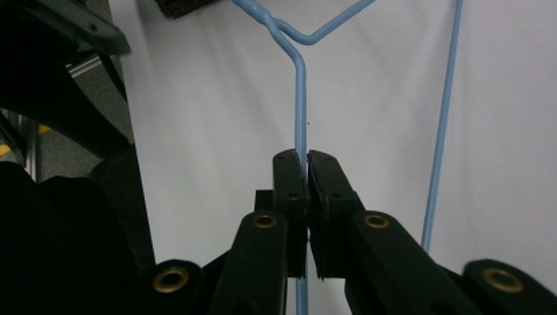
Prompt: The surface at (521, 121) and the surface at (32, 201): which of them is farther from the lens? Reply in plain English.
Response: The farther one is the surface at (32, 201).

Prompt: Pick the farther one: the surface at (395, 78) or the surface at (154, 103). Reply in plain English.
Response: The farther one is the surface at (154, 103).

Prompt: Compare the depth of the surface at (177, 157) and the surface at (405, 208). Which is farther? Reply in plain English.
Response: The surface at (177, 157) is the farther one.

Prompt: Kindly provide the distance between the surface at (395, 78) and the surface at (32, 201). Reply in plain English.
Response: Best guess: 33.9 centimetres.

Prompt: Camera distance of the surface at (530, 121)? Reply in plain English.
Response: It's about 18.6 centimetres away.

